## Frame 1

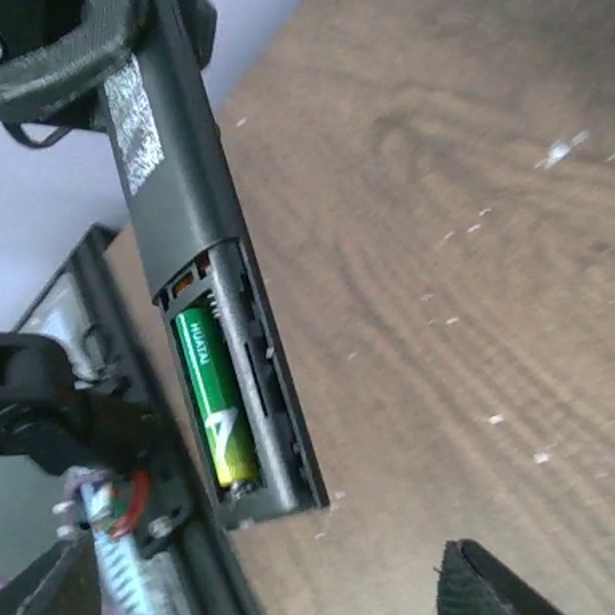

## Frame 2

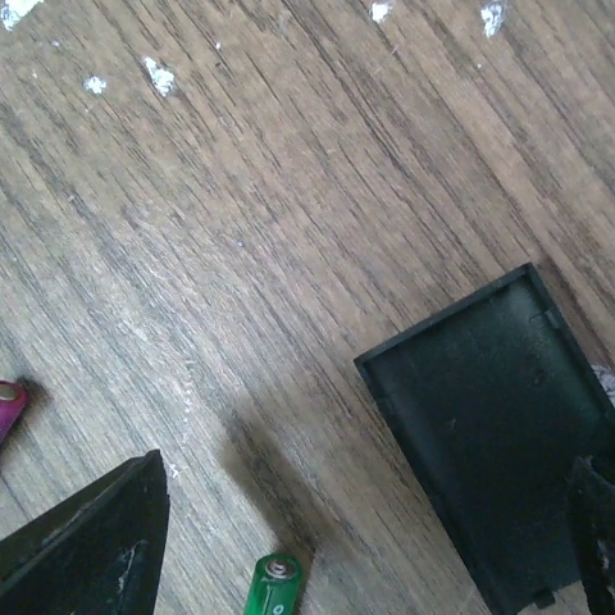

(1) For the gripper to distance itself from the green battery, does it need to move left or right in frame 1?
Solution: Right.
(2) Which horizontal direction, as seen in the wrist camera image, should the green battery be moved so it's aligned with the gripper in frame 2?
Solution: Right.
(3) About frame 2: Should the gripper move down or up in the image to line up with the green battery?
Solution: Down.
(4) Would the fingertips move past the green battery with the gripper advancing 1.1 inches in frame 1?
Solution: No.
